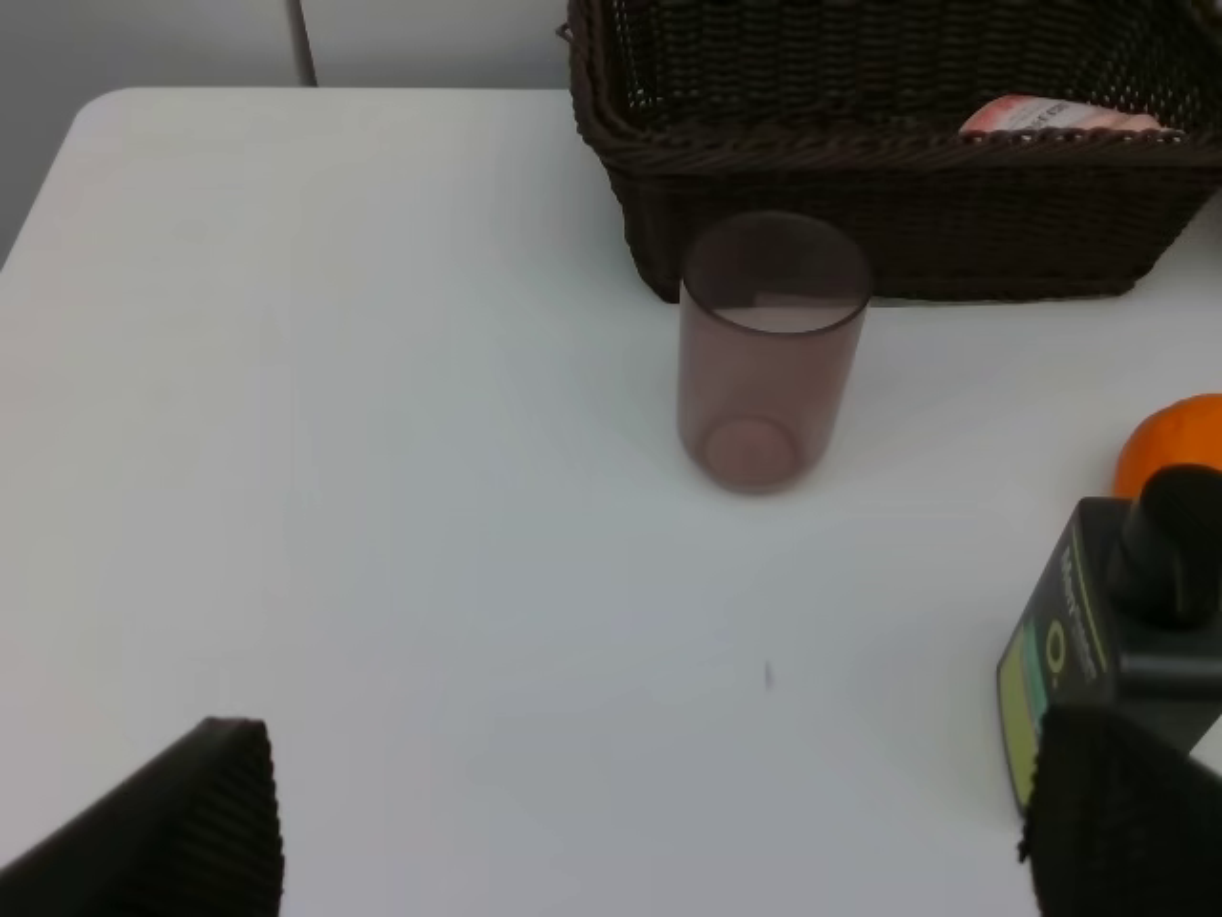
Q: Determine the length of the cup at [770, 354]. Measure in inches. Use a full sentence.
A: At its longest, the cup at [770, 354] measures roughly 4.4 in.
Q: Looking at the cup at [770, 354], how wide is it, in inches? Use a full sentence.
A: The real-world width of the cup at [770, 354] is close to 2.5 in.
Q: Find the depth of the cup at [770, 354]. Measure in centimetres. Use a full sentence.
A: The distance between the lens and the cup at [770, 354] is 40.0 cm.
